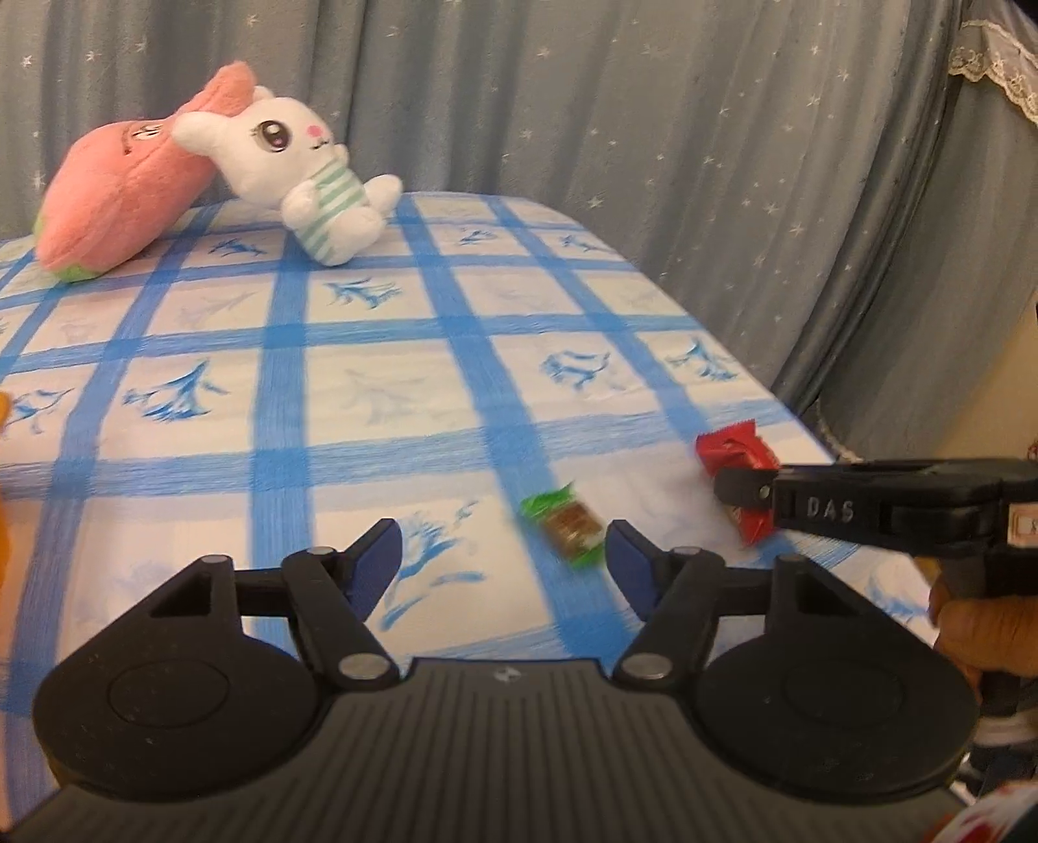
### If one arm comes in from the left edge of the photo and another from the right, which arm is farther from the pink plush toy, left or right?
right

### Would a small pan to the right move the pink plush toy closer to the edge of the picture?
yes

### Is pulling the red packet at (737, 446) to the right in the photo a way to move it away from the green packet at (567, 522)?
yes

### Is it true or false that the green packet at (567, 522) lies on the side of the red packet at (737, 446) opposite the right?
true

